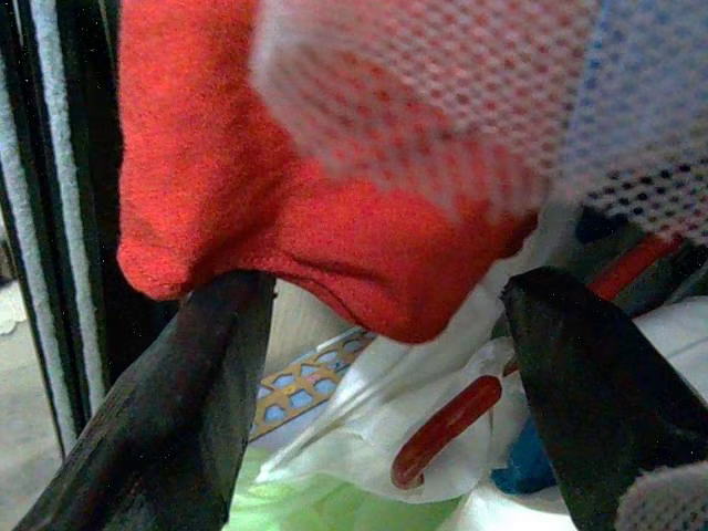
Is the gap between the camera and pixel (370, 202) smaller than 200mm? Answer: yes
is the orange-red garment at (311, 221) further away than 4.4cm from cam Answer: yes
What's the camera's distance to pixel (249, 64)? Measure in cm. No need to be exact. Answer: 7cm
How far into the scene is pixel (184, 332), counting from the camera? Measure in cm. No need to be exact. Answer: 7cm
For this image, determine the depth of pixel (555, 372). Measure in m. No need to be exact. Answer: 0.08m
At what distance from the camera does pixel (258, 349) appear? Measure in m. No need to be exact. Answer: 0.09m
